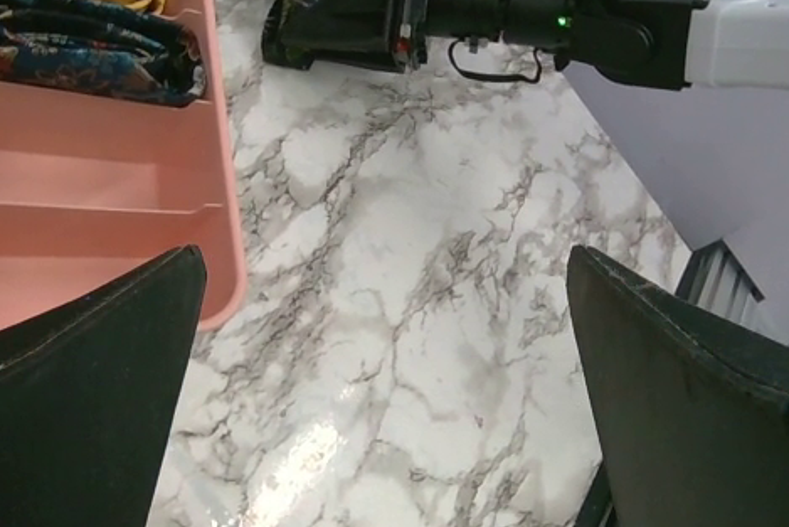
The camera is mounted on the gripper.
<question>Is the pink tray @ (73, 187) located left or right of the gripper in the camera view?</question>
<answer>Left.</answer>
<question>Is rightward gripper motion going to take it toward the fabric @ (5, 31)?</question>
<answer>No.</answer>
<question>Toward the fabric @ (5, 31), does the pink tray @ (73, 187) need to move up or down in the image?</question>
<answer>Up.</answer>
